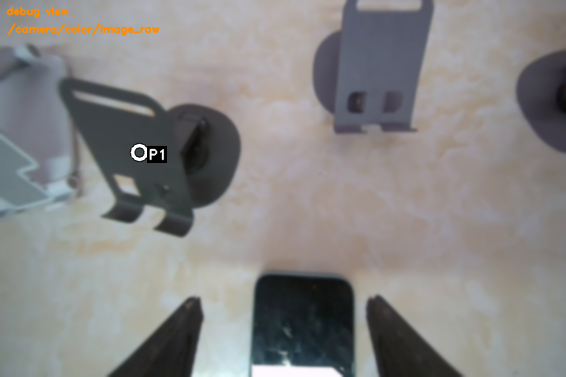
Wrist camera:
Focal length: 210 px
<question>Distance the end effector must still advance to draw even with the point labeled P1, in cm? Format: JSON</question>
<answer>{"result_cm": 5.2}</answer>
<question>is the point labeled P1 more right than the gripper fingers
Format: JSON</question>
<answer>{"result": false}</answer>
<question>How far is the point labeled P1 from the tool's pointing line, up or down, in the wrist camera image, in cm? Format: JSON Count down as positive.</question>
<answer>{"down_cm": -5.1}</answer>
